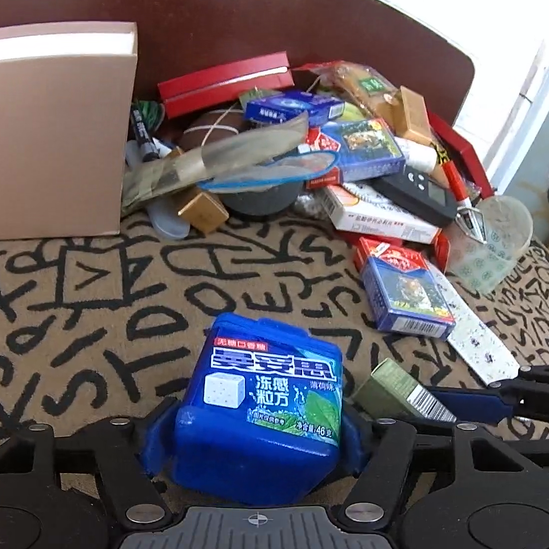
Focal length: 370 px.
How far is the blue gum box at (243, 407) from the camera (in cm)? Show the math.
Physical size ≈ 5.1 cm
Opposite edges: (185, 391), (340, 435)
Size in the image = √((340 - 185)² + (435 - 391)²) = 161 px
Distance = focal length × physical size / size in the image = 370 × 5.1 / 161 = 11.7 cm
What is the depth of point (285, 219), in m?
0.319
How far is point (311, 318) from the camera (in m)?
0.239
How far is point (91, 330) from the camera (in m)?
0.183
